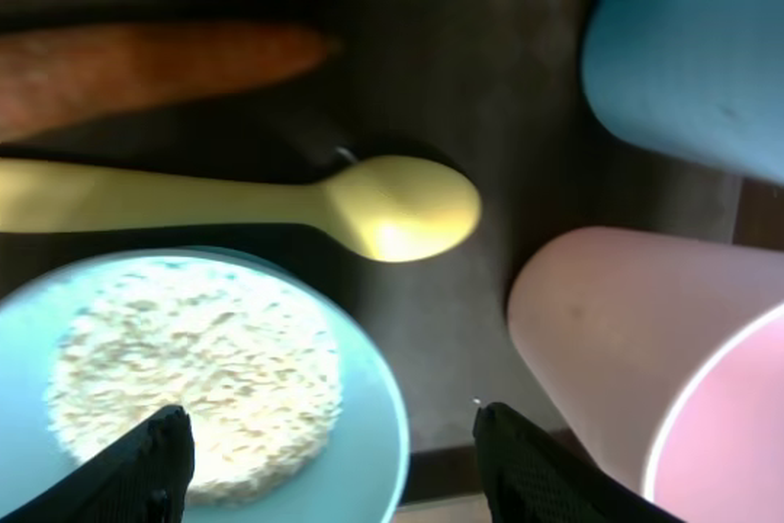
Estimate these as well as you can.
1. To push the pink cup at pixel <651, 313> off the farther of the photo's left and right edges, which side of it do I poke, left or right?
right
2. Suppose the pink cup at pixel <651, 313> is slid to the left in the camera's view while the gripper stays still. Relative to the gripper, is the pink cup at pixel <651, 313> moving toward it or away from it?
toward it
